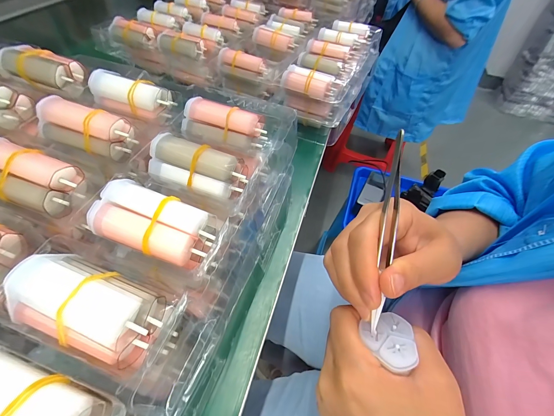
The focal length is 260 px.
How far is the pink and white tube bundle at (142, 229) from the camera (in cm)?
15.4
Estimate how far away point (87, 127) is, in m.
0.187
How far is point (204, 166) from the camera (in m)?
0.180
